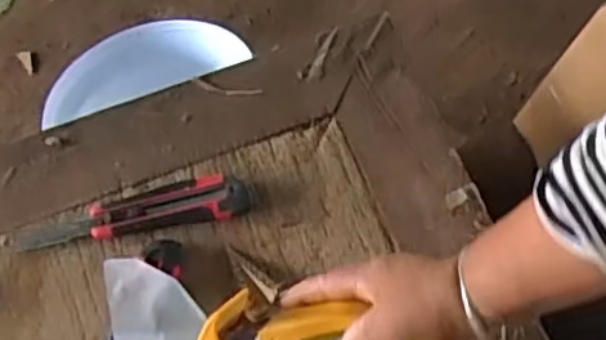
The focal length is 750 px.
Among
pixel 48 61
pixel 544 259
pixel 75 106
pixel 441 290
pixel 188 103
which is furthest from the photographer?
pixel 48 61

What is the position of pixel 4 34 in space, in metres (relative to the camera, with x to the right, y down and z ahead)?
(-0.557, -0.253, 1.400)

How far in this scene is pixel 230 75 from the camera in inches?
27.48

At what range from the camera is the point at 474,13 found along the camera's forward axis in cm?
147.0

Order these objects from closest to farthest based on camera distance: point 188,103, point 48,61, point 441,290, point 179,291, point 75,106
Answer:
point 441,290, point 179,291, point 188,103, point 75,106, point 48,61

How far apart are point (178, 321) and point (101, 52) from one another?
1.776 feet

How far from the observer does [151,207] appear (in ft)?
2.094

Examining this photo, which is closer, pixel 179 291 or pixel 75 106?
pixel 179 291

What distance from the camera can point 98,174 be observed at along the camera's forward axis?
0.662m

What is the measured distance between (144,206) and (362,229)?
187 millimetres

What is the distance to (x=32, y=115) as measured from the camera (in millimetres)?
1275

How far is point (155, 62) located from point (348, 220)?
0.534 meters

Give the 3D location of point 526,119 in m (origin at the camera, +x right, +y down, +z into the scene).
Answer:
(0.378, -0.086, 1.270)

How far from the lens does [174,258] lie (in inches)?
24.56

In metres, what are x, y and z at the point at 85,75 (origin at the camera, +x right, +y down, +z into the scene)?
(-0.296, -0.129, 1.021)

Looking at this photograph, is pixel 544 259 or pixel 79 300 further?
pixel 79 300

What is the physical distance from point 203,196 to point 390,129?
182 mm

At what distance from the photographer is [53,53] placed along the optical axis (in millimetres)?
1403

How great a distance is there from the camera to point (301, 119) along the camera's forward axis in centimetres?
68.2

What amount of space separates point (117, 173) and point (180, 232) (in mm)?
82

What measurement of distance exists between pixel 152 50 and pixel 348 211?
20.73 inches

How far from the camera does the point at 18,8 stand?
56.35 inches

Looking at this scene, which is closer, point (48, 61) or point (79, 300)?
point (79, 300)
